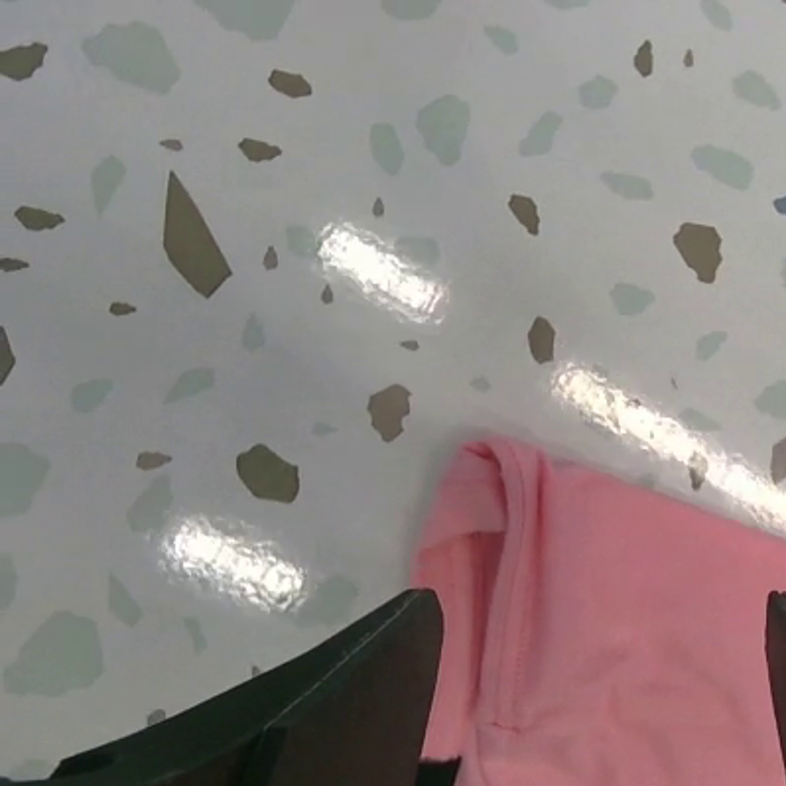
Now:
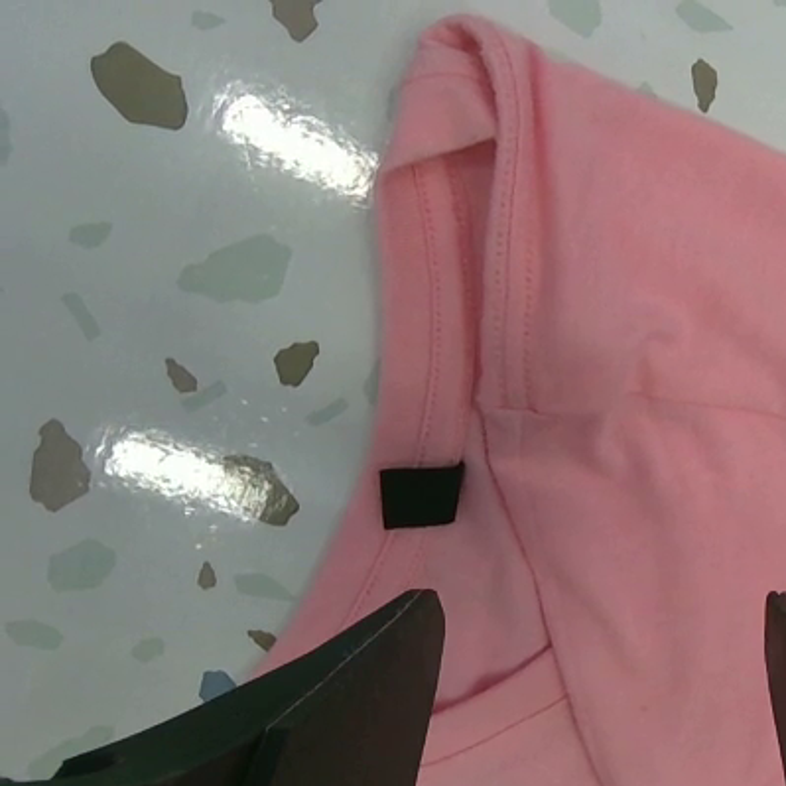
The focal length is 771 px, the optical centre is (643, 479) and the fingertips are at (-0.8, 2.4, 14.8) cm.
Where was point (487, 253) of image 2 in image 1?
[492, 610]
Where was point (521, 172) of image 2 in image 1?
[523, 553]
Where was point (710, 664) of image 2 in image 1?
out of view
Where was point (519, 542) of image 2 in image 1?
out of view
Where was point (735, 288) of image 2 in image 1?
[698, 629]
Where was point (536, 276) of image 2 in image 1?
[530, 625]
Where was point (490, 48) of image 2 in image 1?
[505, 459]
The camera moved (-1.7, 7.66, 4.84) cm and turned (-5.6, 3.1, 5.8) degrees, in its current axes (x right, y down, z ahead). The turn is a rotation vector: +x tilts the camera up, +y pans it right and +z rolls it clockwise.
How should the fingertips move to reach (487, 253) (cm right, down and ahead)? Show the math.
In image 1: (492, 610)
Lens distortion: small
With the camera's turn undone = (492, 610) rotated by (5.6, -3.1, -5.8) degrees = (461, 551)
Parallax in y = 551 - 253 = 298 px
Pixels from centre = 551 - 479 = 72 px
Depth = (focal length * move down - pixels from centre * move ahead) / parallax = (771 * 7.66 - 72 * 4.84) / 298 = (5905.86 - 348.48) / 298 = 5557.38 / 298 = 18.6 cm
Right of the camera = (x - centre x) * depth / focal length = (487 - 643) * 18.6 / 771 = -3.8 cm
Down from the camera = (y - centre y) * depth / focal length = (253 - 479) * 18.6 / 771 = -5.5 cm
From the fingertips = (right, down, depth) - fingertips = (-3.8, -5.5, 18.6) - (-0.8, 2.4, 14.8) = (-3.0, -7.9, 3.8) cm
Between the fingers? no
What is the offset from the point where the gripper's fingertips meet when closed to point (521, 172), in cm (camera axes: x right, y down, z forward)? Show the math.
In image 1: (523, 553)
Lens distortion: small
With the camera's turn undone = (523, 553) rotated by (5.6, -3.1, -5.8) degrees = (485, 492)
Parallax in y = 492 - 172 = 320 px
Pixels from centre = 492 - 479 = 13 px
Depth = (focal length * move down - pixels from centre * move ahead) / parallax = (771 * 7.66 - 13 * 4.84) / 320 = (5905.86 - 62.92) / 320 = 5842.94 / 320 = 18.3 cm
Right of the camera = (x - centre x) * depth / focal length = (521 - 643) * 18.3 / 771 = -2.9 cm
Down from the camera = (y - centre y) * depth / focal length = (172 - 479) * 18.3 / 771 = -7.3 cm
From the fingertips = (right, down, depth) - fingertips = (-2.9, -7.3, 18.3) - (-0.8, 2.4, 14.8) = (-2.1, -9.7, 3.5) cm
Between the fingers? no
